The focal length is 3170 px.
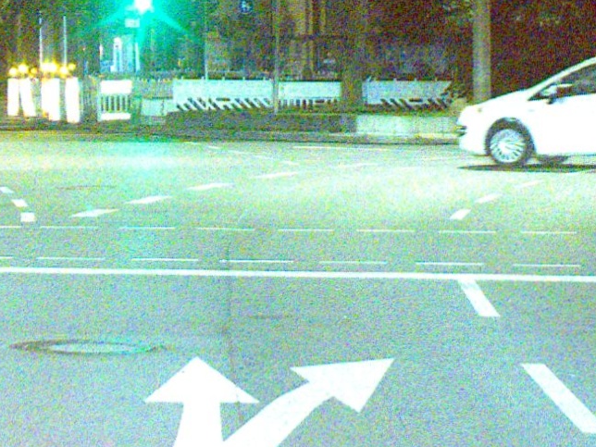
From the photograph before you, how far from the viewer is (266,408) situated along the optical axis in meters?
14.2

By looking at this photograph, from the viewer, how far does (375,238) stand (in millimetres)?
27393

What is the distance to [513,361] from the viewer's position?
1662cm

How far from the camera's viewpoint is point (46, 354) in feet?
54.6

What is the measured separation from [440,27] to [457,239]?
40.5 meters

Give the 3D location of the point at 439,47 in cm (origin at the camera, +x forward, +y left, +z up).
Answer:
(6835, -303, 375)

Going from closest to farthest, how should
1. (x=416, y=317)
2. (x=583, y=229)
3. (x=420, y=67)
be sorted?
(x=416, y=317), (x=583, y=229), (x=420, y=67)

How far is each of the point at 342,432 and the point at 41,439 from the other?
1.27 m

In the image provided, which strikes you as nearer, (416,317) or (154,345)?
(154,345)

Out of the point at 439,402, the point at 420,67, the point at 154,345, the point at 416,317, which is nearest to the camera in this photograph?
the point at 439,402

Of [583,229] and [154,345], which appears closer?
[154,345]

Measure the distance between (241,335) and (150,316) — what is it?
1129 mm

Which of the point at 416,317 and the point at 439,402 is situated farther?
the point at 416,317

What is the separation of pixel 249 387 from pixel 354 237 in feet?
40.2

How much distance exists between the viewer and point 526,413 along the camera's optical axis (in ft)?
46.7

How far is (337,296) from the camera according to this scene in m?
20.9

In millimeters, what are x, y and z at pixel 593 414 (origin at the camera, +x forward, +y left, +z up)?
(14169, -1308, -838)

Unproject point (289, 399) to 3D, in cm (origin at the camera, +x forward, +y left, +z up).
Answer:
(1466, 4, -80)

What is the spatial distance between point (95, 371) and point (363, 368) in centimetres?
142

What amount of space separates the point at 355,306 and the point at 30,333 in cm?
301

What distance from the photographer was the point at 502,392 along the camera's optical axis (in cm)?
1511

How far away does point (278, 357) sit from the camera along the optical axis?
16601 mm

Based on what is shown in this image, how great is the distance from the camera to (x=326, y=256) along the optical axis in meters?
24.9
